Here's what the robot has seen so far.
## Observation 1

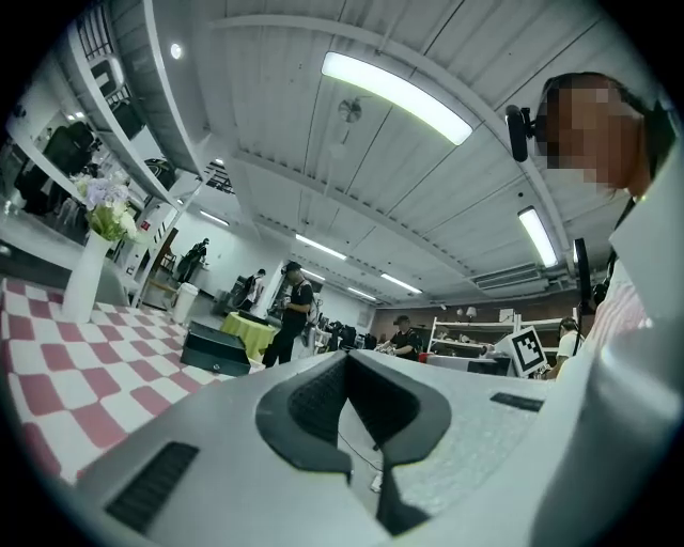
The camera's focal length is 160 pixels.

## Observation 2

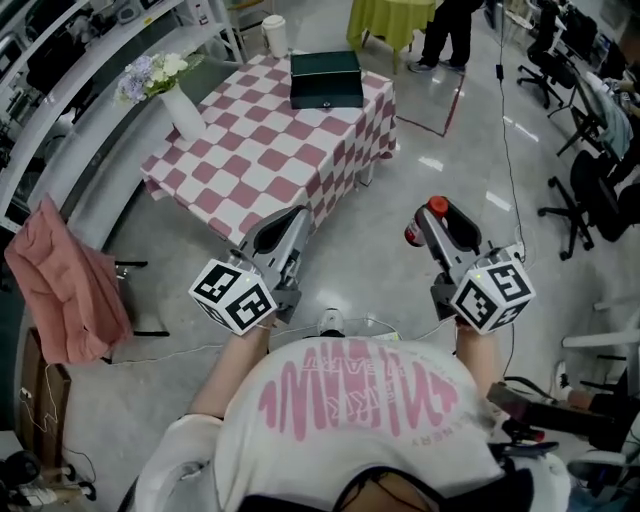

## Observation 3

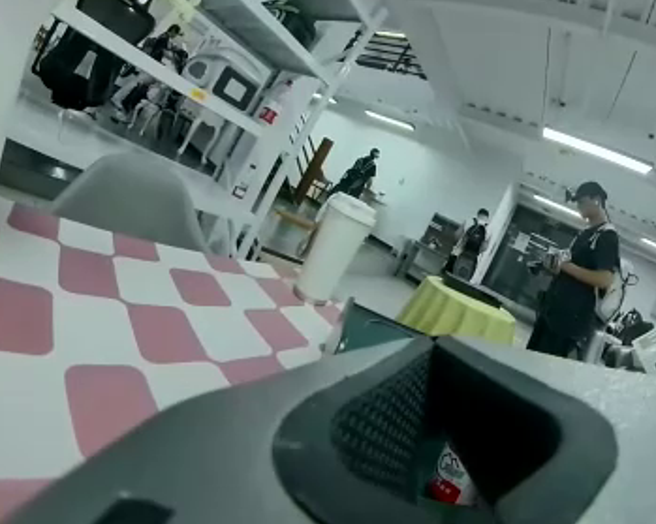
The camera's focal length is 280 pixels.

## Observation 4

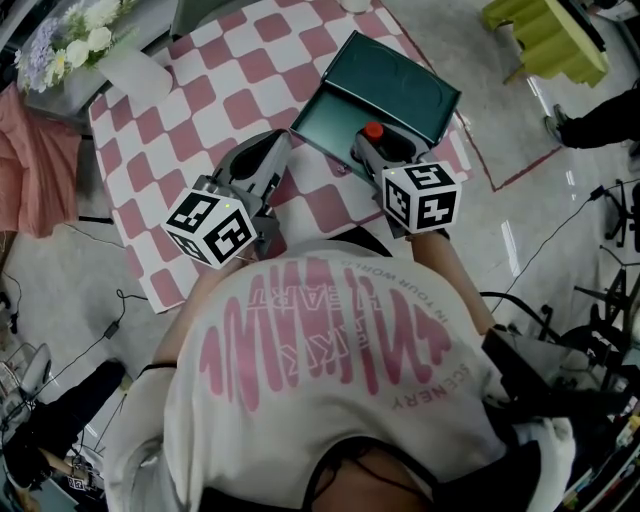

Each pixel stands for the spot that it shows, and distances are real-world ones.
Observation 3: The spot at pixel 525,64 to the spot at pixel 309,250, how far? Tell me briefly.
About 9.9 ft, straight-line.

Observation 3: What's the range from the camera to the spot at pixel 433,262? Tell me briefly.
The camera is 14.4 ft from the spot at pixel 433,262.

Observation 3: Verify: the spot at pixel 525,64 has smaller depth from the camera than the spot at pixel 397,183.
Yes.

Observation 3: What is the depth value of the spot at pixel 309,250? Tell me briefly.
Estimated at 1.7 ft.

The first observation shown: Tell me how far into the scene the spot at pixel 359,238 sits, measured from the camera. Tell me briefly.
The spot at pixel 359,238 sits about 11.4 ft away.

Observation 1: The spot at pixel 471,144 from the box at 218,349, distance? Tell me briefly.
Approximately 8.0 ft.

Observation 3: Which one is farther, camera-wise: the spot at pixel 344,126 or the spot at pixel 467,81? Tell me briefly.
I think the spot at pixel 344,126.

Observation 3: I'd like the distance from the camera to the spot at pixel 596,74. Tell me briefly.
The depth is 4.4 ft.

